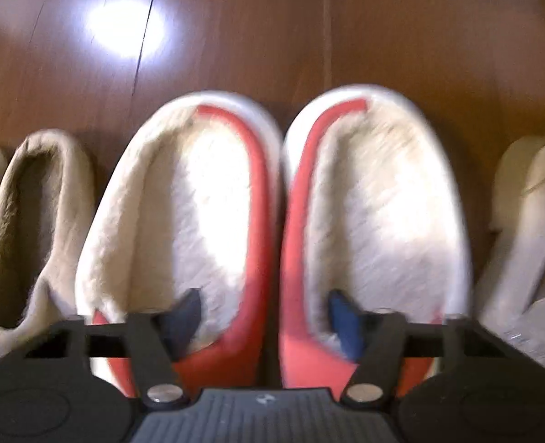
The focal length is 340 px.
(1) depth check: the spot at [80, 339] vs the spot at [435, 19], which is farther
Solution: spot at [435, 19]
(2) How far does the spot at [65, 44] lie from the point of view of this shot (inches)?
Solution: 9.0
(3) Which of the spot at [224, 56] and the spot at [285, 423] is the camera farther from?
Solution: spot at [224, 56]
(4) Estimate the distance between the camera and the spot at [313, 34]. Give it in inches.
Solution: 8.3
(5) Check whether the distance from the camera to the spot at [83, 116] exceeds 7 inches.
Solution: yes
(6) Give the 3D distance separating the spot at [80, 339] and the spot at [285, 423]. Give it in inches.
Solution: 2.1
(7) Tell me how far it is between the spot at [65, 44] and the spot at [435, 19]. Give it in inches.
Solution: 12.0
